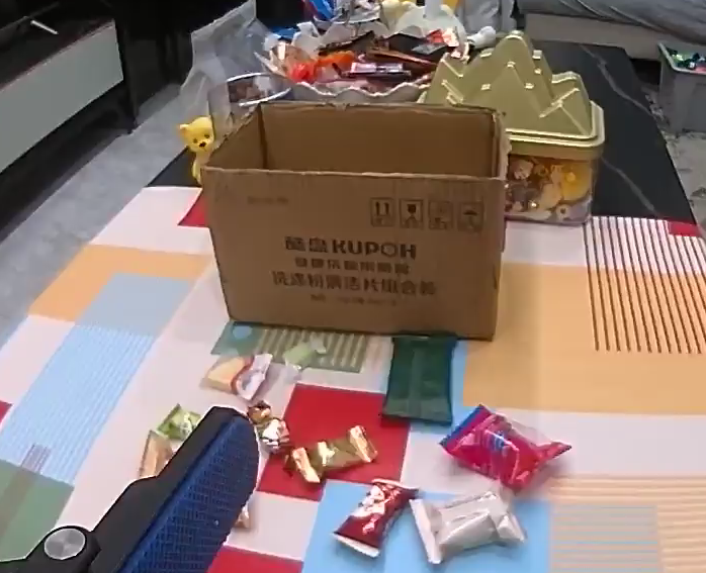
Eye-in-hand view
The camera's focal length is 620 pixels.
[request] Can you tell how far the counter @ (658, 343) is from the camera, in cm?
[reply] Around 48.6 cm.
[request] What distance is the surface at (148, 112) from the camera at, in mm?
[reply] 2164 mm from the camera.
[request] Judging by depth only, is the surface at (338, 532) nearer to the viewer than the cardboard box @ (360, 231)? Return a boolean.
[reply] True
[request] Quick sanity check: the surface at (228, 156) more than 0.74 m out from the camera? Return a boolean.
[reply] False
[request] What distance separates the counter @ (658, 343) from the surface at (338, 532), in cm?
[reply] They're about 31.3 cm apart.
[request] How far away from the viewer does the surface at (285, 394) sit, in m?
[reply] That's 0.487 m.
